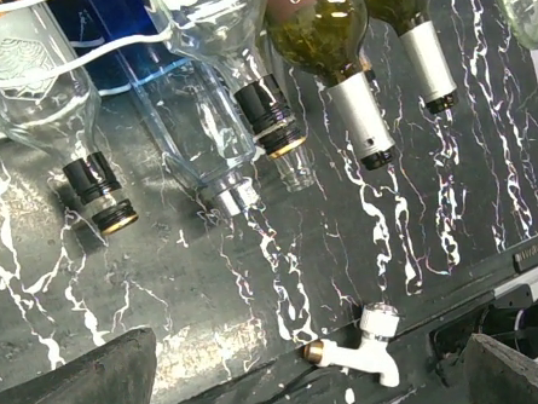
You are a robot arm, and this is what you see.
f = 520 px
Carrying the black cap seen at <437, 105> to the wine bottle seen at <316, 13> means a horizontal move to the left in the frame.
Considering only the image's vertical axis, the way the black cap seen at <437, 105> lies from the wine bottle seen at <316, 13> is down.
